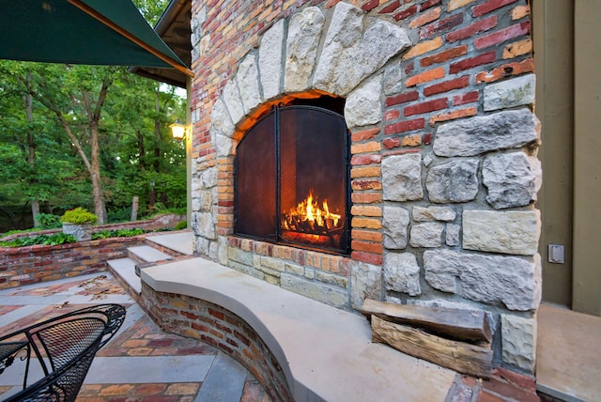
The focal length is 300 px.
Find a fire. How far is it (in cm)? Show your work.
Position in the image: (311, 217)
Edges: (284, 216), (339, 217)
Size in the image = √((339 - 284)² + (217 - 216)²) = 55 px
Physical size ≈ 33.9 cm
Depth = focal length · physical size / size in the image = 300 · 33.9 / 55 = 184.9 cm
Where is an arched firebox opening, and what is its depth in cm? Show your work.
Position in the image: (296, 177)
Edges: (290, 243), (303, 100)
Size in the image = √((303 - 290)² + (243 - 100)²) = 144 px
Physical size ≈ 90.2 cm
Depth = focal length · physical size / size in the image = 300 · 90.2 / 144 = 187.9 cm
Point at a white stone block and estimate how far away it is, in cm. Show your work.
Position in the image: (485, 277)
Edges: (423, 265), (540, 288)
Size in the image = √((540 - 423)² + (288 - 265)²) = 119 px
Physical size ≈ 47.6 cm
Depth = focal length · physical size / size in the image = 300 · 47.6 / 119 = 120.0 cm
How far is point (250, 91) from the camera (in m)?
2.04
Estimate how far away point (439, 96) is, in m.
1.30
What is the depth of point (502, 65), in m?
1.17
